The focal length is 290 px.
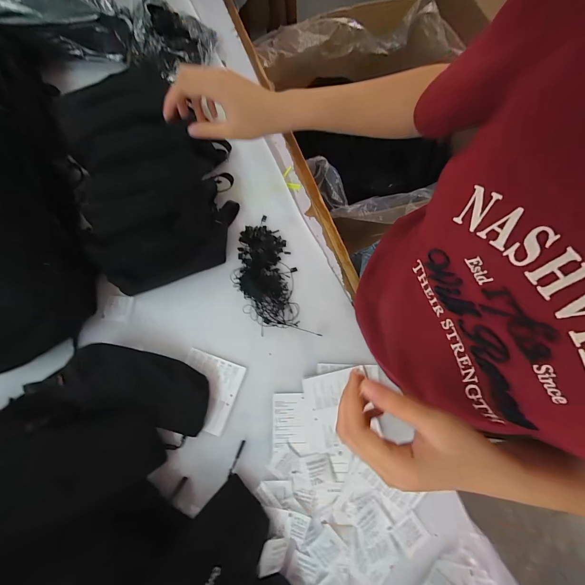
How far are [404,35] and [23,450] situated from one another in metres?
1.297

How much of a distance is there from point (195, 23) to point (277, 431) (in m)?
0.700

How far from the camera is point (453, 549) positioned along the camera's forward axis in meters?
0.382

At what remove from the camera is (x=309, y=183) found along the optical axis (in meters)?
0.504

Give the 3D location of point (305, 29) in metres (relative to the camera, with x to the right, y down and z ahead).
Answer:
(0.034, -0.715, 0.779)

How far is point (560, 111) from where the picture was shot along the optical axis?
0.167 meters

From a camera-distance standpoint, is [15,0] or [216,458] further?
[15,0]

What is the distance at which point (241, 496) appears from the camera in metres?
0.395

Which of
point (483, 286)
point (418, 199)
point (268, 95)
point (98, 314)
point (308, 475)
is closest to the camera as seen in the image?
point (483, 286)

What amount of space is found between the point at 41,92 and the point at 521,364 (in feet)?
2.366

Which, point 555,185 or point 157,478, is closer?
point 555,185

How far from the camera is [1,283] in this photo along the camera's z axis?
34.5 cm

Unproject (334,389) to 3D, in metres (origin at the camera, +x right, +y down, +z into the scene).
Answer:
(0.059, 0.139, 0.409)

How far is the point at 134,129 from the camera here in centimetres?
40.6

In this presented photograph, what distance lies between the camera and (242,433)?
15.98 inches

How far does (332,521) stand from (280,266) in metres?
0.363

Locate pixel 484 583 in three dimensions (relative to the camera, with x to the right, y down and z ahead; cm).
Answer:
(24.0, 36.3, 35.7)

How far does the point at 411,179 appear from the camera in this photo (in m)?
0.929

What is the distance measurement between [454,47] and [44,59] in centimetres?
99.5

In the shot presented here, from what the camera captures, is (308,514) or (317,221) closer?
(308,514)

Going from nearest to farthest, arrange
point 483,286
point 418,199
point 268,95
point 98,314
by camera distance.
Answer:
point 483,286
point 268,95
point 98,314
point 418,199

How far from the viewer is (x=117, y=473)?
361 millimetres

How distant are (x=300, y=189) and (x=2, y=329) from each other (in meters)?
0.456
